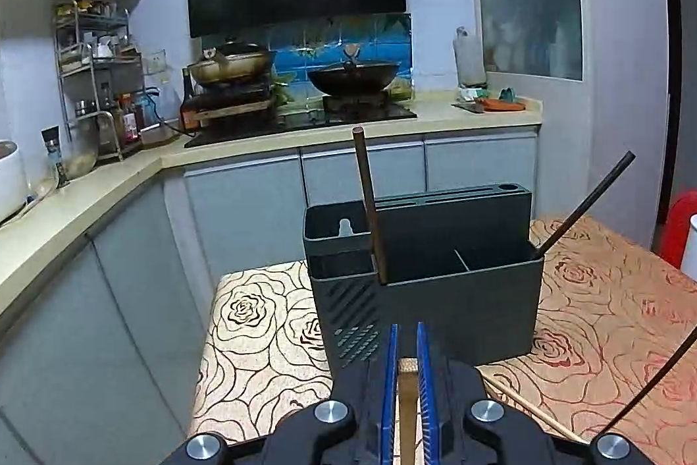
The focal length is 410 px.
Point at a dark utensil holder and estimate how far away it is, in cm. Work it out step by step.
Location: (447, 280)
Edge pixels: (313, 294), (541, 268)
Size in pixels = sqrt((541 - 313)^2 + (294 - 268)^2) = 229 px
Physical size ≈ 20.2 cm
Distance from the camera = focal length * physical size / size in pixels = 410 * 20.2 / 229 = 36.2 cm
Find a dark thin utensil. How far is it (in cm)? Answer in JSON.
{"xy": [623, 164], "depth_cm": 30.5}
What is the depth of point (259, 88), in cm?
116.8
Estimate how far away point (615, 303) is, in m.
0.461
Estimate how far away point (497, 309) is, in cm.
36.4
